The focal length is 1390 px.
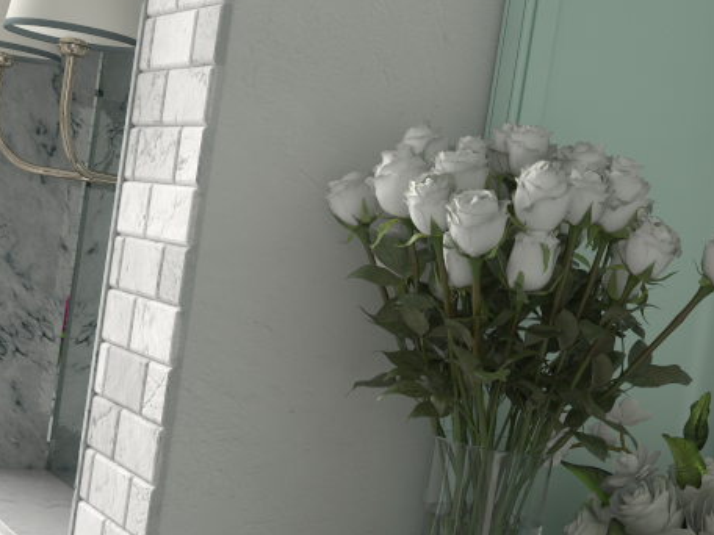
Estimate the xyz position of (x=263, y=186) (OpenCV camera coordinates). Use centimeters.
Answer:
(-10, -9, 156)

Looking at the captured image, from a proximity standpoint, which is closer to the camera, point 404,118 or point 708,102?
point 404,118

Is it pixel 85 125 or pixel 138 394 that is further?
pixel 85 125

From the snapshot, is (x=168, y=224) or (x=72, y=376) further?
(x=72, y=376)

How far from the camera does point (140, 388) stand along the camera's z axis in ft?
5.22

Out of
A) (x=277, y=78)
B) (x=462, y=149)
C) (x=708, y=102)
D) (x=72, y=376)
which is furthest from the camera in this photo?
(x=72, y=376)

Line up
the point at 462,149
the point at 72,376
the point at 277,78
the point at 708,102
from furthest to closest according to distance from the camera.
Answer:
the point at 72,376
the point at 708,102
the point at 277,78
the point at 462,149

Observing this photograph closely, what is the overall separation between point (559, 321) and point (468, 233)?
16 centimetres

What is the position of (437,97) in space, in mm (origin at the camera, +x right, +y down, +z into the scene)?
(96, -201, 1663)

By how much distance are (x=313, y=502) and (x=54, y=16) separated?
69 centimetres

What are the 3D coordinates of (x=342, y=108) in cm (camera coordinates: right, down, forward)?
(-2, -18, 160)

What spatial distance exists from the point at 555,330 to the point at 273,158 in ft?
1.31

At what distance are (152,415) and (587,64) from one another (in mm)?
670

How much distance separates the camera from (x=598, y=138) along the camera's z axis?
1.71m

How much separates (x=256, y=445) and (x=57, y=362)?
0.93m

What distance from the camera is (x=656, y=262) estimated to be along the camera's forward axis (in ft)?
4.38

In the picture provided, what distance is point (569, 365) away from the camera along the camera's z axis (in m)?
1.48

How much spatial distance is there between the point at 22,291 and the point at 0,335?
3.3 inches

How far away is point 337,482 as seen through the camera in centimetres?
164

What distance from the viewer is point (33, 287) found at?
2.39 meters

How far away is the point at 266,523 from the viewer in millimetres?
1599

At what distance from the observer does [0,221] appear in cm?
235

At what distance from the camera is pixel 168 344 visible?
5.03 ft
